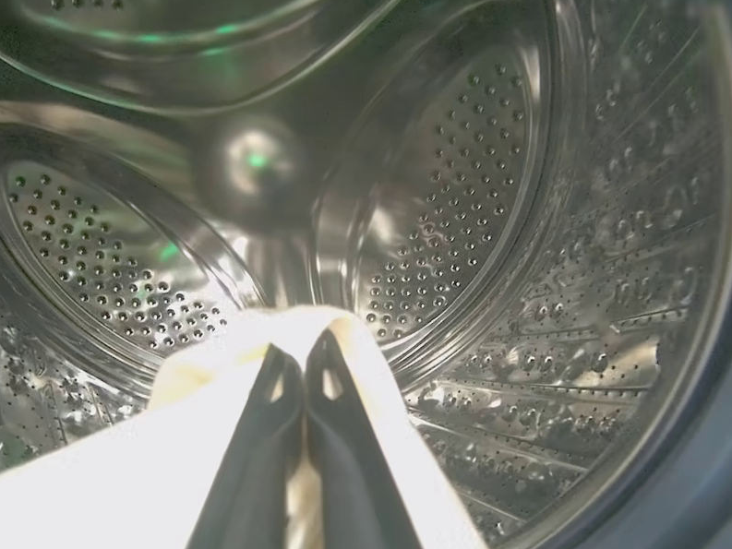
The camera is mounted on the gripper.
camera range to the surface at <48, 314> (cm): 35.2
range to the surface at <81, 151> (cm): 33.7
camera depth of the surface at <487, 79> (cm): 34.4
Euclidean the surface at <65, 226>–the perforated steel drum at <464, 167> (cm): 33.7
